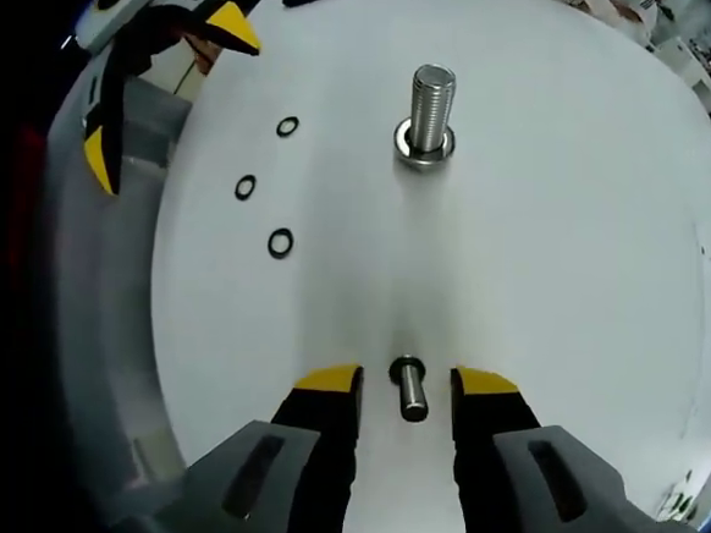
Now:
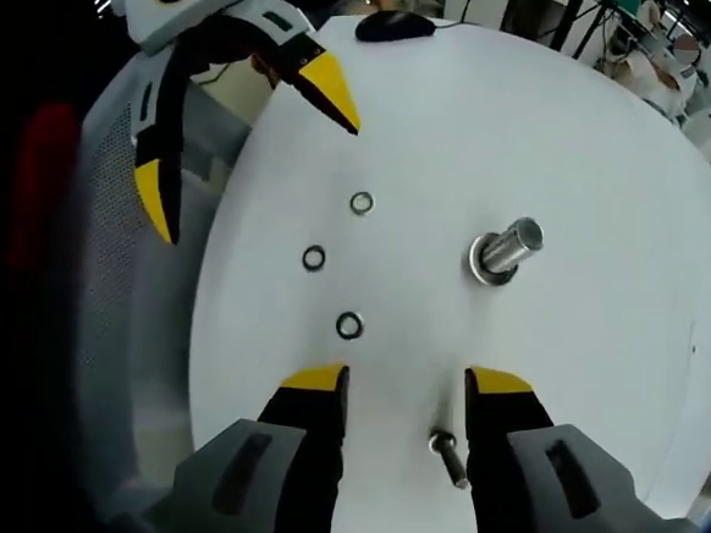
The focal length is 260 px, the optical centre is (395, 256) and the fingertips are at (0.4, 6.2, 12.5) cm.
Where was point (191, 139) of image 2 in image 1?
[138, 122]
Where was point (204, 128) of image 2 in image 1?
[153, 116]
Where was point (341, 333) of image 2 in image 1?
[273, 251]
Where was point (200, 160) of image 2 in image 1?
[153, 145]
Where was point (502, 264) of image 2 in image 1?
[431, 136]
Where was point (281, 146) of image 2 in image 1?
[218, 105]
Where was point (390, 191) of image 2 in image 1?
[314, 109]
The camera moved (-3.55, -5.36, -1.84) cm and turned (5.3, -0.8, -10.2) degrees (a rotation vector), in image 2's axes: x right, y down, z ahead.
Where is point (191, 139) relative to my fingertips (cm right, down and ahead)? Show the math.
Match in image 1: (138, 122)
Lens distortion: too large to triangulate
Depth ≈ 16.8 cm
Right of the camera ≈ -19.2 cm
Down from the camera ≈ -11.0 cm
Offset = (right, down, depth) − fingertips = (-19.2, -11.0, 16.8) − (0.4, 6.2, 12.5) = (-19.6, -17.2, 4.3) cm
Is that point where the fingertips would close? no
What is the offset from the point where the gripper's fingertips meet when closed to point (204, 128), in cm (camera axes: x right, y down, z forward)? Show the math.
Match in image 1: (153, 116)
Lens distortion: too large to triangulate
Depth ≈ 17.6 cm
Right of the camera ≈ -18.4 cm
Down from the camera ≈ -12.3 cm
Offset = (right, down, depth) − fingertips = (-18.4, -12.3, 17.6) − (0.4, 6.2, 12.5) = (-18.8, -18.5, 5.1) cm
Is that point where the fingertips would close? no
